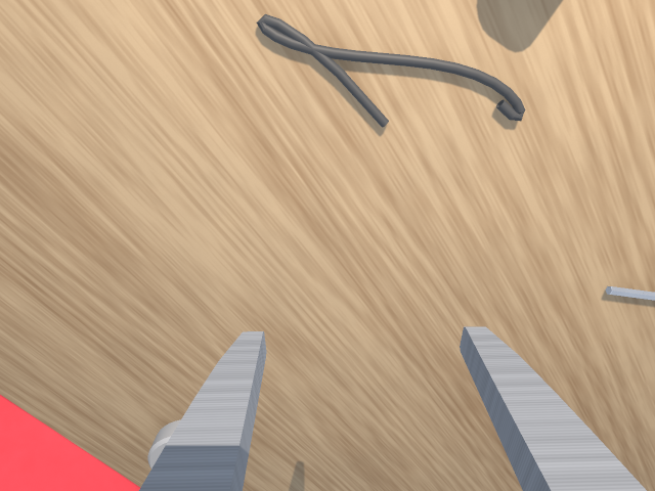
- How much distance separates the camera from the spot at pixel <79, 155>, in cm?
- Its depth is about 24.6 cm.
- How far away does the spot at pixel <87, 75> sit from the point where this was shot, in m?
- The depth is 0.224 m.
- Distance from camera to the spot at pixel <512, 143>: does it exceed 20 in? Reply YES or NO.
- NO
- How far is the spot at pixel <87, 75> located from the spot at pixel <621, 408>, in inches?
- 19.9 in
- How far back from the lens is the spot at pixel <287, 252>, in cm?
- 27.7 cm, roughly.
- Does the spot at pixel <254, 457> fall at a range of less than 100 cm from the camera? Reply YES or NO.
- YES
